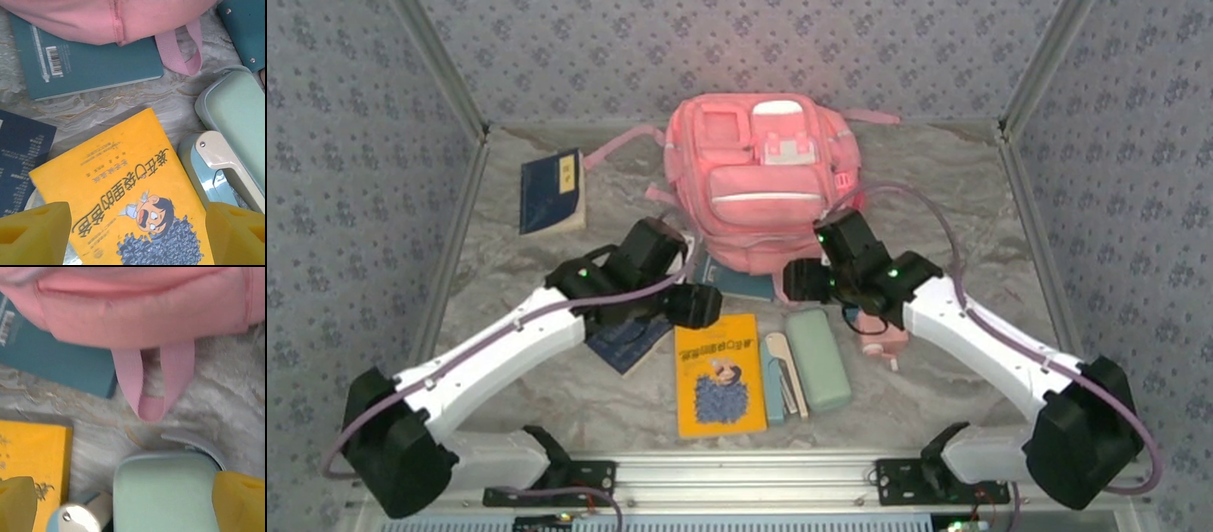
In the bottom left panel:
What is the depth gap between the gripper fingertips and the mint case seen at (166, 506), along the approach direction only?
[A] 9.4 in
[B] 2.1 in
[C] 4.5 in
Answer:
B
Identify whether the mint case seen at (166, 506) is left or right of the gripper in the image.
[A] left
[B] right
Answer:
B
